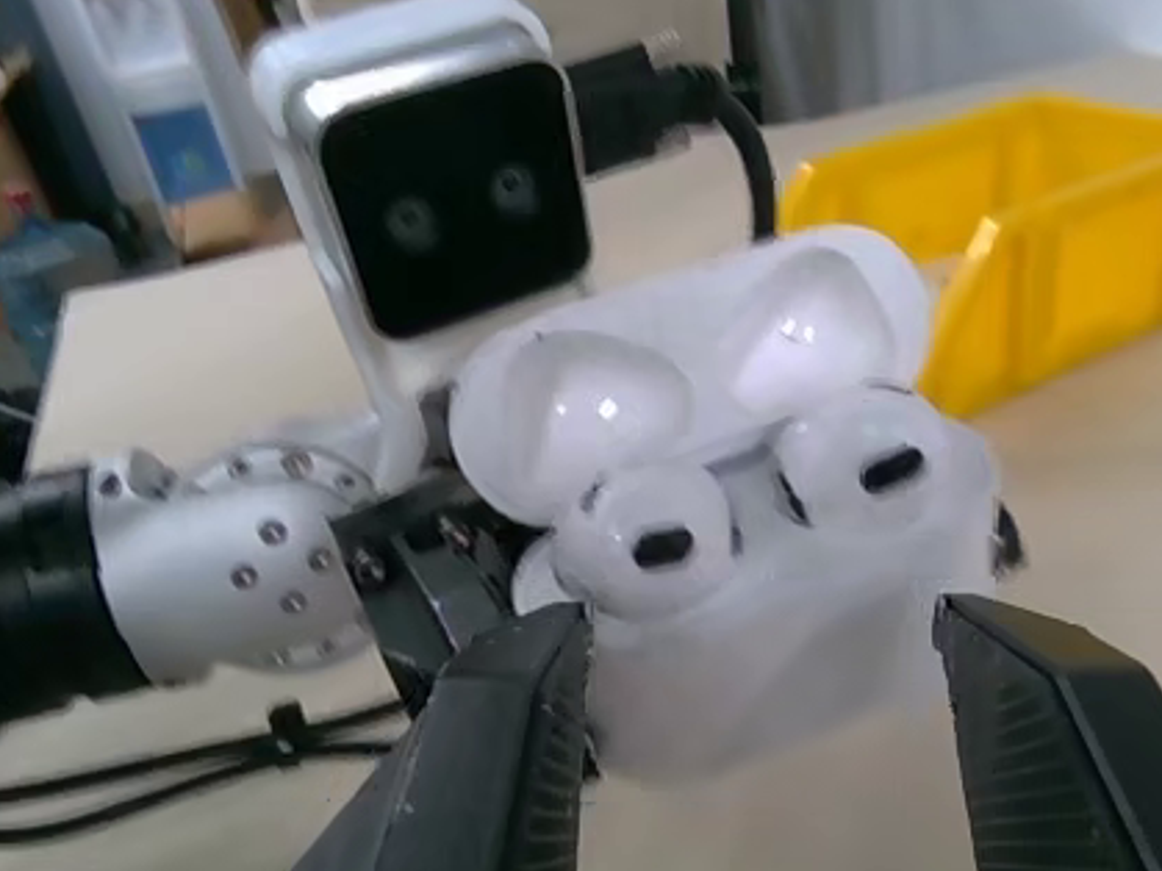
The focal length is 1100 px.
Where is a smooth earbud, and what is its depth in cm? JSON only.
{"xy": [647, 545], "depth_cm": 12.1}
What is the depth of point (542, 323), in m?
0.126
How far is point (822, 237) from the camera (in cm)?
12.9
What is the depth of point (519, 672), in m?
0.078
